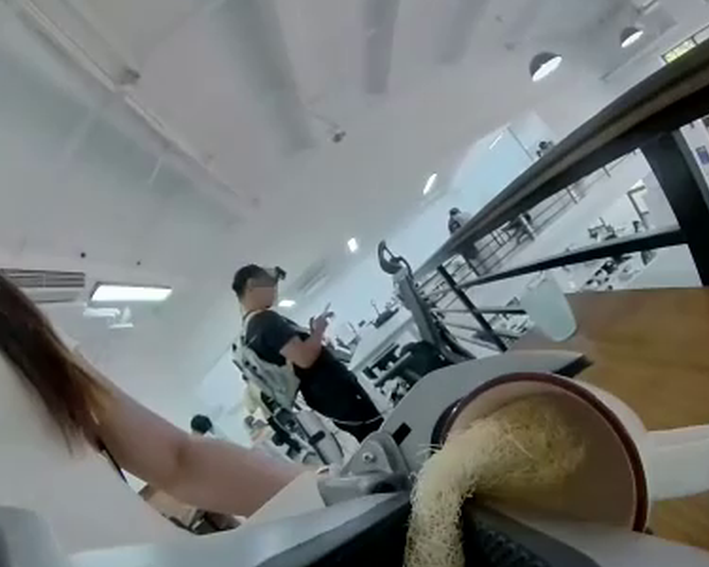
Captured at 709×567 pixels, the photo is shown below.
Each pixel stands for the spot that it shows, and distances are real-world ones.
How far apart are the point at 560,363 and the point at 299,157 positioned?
4.07m

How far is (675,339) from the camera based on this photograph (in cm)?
20.6

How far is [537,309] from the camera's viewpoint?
437 mm

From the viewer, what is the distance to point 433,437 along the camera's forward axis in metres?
0.12

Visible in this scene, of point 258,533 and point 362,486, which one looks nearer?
point 258,533

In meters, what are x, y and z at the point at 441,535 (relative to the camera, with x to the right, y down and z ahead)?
(0.023, 0.078, 0.065)

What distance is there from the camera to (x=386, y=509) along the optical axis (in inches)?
2.86

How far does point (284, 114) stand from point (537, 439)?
3.95 metres

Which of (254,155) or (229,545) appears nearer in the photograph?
(229,545)

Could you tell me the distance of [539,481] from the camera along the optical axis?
0.223ft

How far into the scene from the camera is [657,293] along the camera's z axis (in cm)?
29.5

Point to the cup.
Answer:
(609, 456)

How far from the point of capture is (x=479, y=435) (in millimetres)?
80

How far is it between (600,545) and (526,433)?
1.74 inches

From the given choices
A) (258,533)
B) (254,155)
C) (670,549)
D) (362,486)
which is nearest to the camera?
(670,549)

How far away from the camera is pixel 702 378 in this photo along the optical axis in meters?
0.14

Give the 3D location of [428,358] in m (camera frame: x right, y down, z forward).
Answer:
(0.323, 0.332, 1.227)

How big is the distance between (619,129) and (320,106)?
12.278ft
